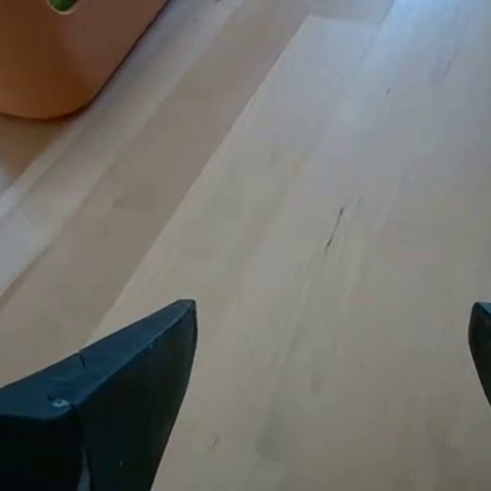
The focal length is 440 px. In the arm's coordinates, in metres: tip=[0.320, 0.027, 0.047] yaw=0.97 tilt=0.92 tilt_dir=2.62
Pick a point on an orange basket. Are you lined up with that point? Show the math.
Orange basket: at (19, 59)
Spot straight below the gripper: (338, 391)
Offset right in the image: about -0.144 m
Offset up in the image: about 0.148 m
Image right, in the arm's axes = (cos(yaw), sin(yaw)) = (cos(0.97), sin(0.97)) = (0.565, 0.825)
Image up, in the arm's axes = (-sin(yaw), cos(yaw)) = (-0.825, 0.565)
Move = offset right * image right + offset up * image up = -0.144 * (0.565, 0.825) + 0.148 * (-0.825, 0.565) = (-0.203, -0.035) m
Target = tip + move = (0.320, 0.027) + (-0.203, -0.035) = (0.117, -0.008) m
Distance to move = sqrt((-0.203)^2 + (-0.035)^2) = 0.206 m
Lined up (within 0.02 m)? 0.206 >= 0.02, so no
